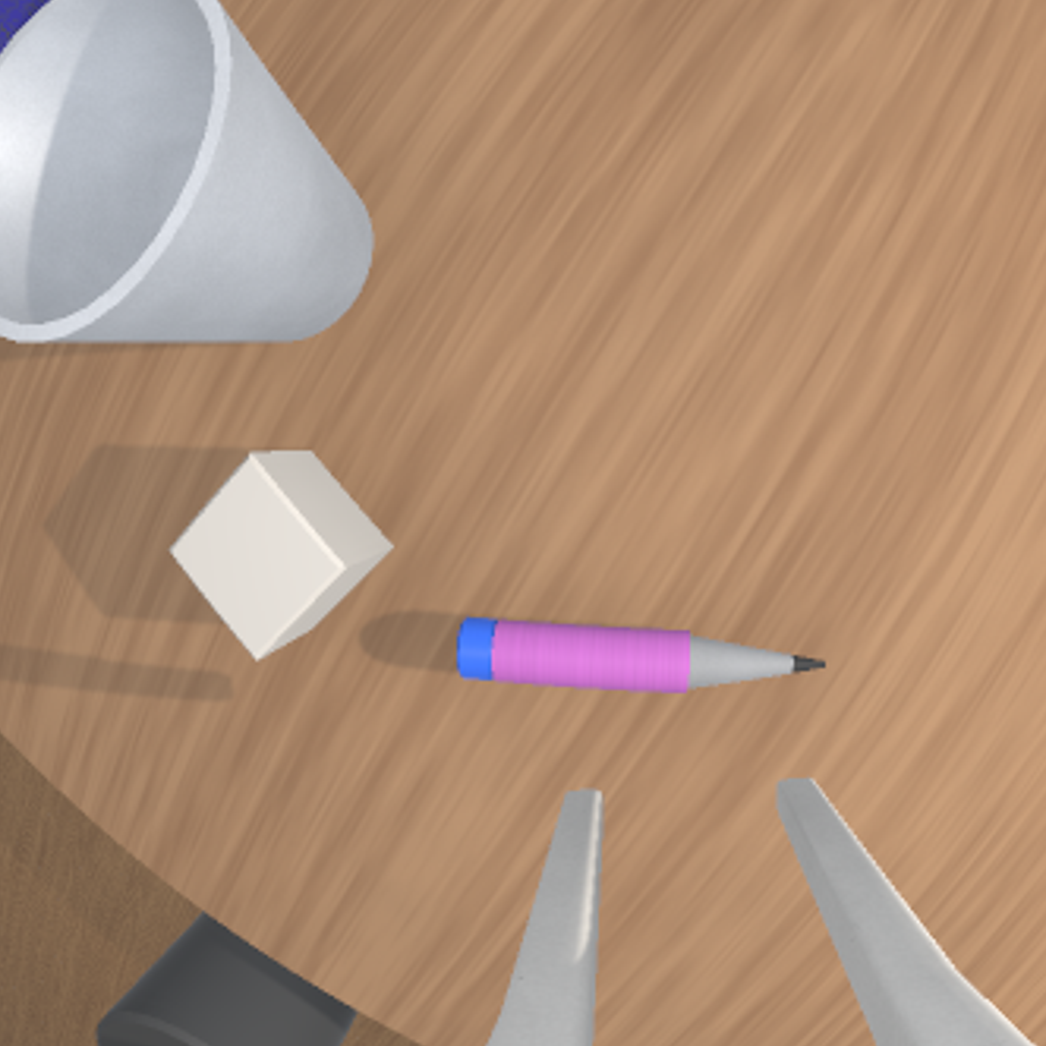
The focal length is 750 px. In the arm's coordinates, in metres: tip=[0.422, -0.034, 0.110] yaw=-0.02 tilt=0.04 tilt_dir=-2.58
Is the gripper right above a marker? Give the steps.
Marker: pixel (609, 656)
Spot straight below the gripper: (677, 692)
Gap right in the picture ≈ -0.016 m
Gap up in the picture ≈ 0.012 m
Picture right, in the arm's axes = (cos(yaw), sin(yaw)) = (cos(-0.02), sin(-0.02)) = (1.000, -0.020)
Picture up, in the arm's axes = (-sin(yaw), cos(yaw)) = (0.020, 1.000)
Move = gap right * picture right + gap up * picture up = -0.016 * (1.000, -0.020) + 0.012 * (0.020, 1.000) = (-0.016, 0.012) m
New position = tip + move = (0.422, -0.034) + (-0.016, 0.012) = (0.406, -0.022) m
Distance to move = sqrt((-0.016)^2 + 0.012^2) = 0.02000 m
Lined up (within 0.02 m)? 0.02000 >= 0.02, so no
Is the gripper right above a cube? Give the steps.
Cube: pixel (278, 549)
Spot straight below the gripper: (677, 692)
Gap right in the picture ≈ -0.090 m
Gap up in the picture ≈ 0.041 m
Picture right, in the arm's axes = (cos(yaw), sin(yaw)) = (cos(-0.02), sin(-0.02)) = (1.000, -0.020)
Picture up, in the arm's axes = (-sin(yaw), cos(yaw)) = (0.020, 1.000)
Move = gap right * picture right + gap up * picture up = -0.090 * (1.000, -0.020) + 0.041 * (0.020, 1.000) = (-0.089, 0.043) m
New position = tip + move = (0.422, -0.034) + (-0.089, 0.043) = (0.333, 0.009) m
Distance to move = sqrt((-0.089)^2 + 0.043^2) = 0.099 m
Lined up (within 0.02 m)? 0.099 >= 0.02, so no
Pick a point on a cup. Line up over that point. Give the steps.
Cup: pixel (121, 159)
Spot straight below the gripper: (677, 692)
Gap right in the picture ≈ -0.127 m
Gap up in the picture ≈ 0.132 m
Picture right, in the arm's axes = (cos(yaw), sin(yaw)) = (cos(-0.02), sin(-0.02)) = (1.000, -0.020)
Picture up, in the arm's axes = (-sin(yaw), cos(yaw)) = (0.020, 1.000)
Move = gap right * picture right + gap up * picture up = -0.127 * (1.000, -0.020) + 0.132 * (0.020, 1.000) = (-0.124, 0.135) m
New position = tip + move = (0.422, -0.034) + (-0.124, 0.135) = (0.298, 0.101) m
Distance to move = sqrt((-0.124)^2 + 0.135^2) = 0.183 m
Lined up already (within 0.02 m)? 0.183 >= 0.02, so no
